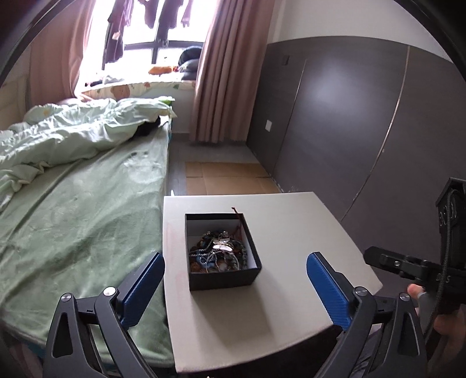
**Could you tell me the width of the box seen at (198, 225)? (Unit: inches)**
around 4.4 in

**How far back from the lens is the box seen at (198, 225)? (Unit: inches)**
around 12.1 in

